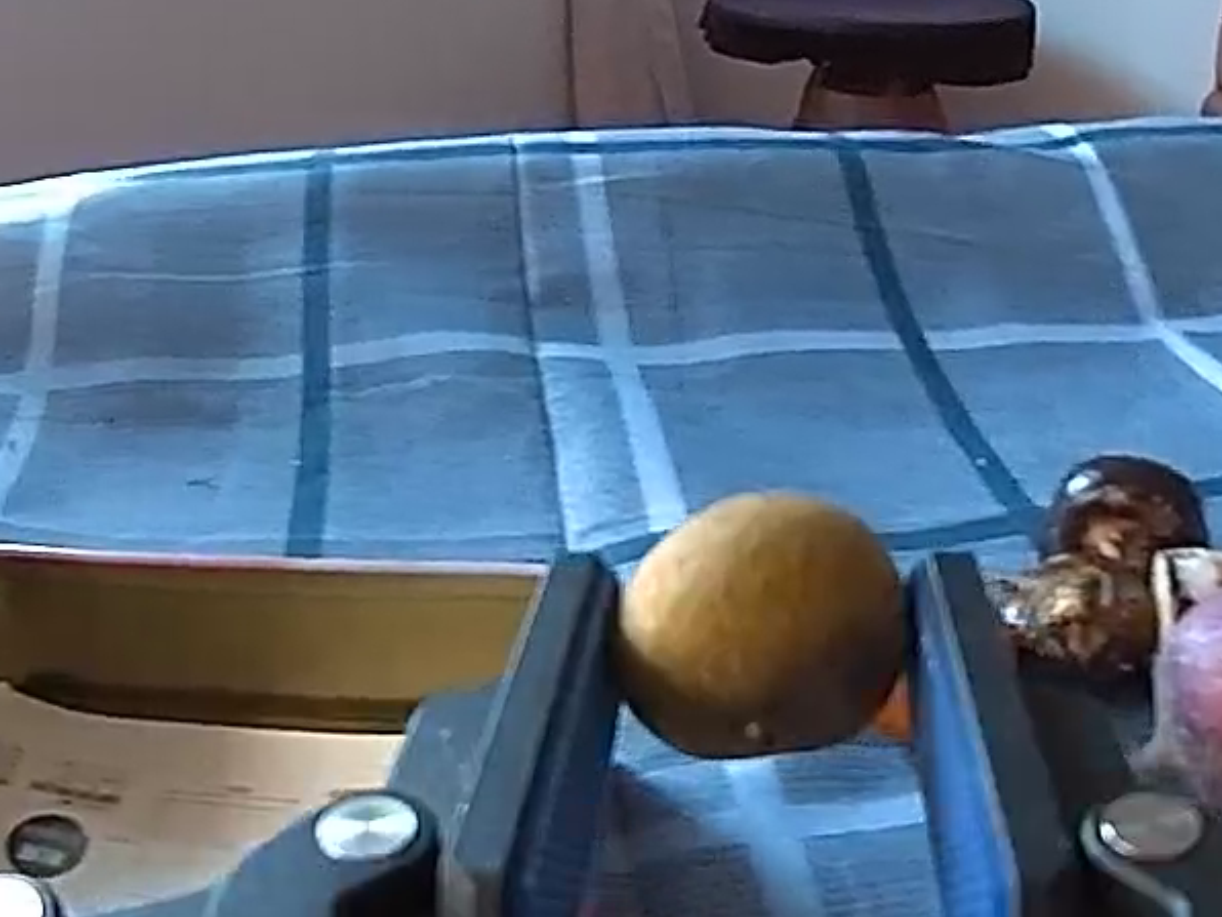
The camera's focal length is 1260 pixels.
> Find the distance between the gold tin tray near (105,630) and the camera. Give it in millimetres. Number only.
248
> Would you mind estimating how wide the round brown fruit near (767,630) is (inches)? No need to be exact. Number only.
1
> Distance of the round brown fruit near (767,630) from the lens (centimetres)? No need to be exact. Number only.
11
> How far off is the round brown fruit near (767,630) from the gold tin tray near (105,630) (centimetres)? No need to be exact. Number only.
21
